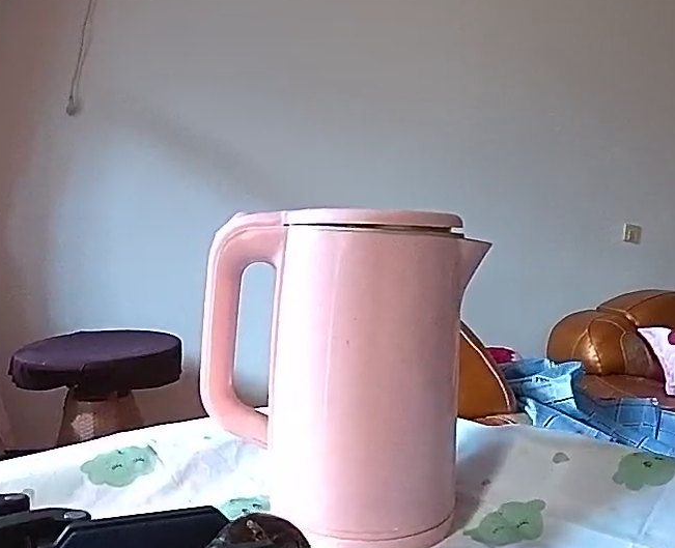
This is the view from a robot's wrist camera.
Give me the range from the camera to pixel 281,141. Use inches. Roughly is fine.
100 in from the camera.
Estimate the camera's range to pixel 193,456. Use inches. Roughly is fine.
About 21 in from the camera.
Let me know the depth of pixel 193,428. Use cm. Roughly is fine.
It's 57 cm away.
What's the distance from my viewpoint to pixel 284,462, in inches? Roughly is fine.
Maybe 17 in.
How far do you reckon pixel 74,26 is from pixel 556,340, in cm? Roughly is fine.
~250 cm
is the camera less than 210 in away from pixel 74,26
Yep
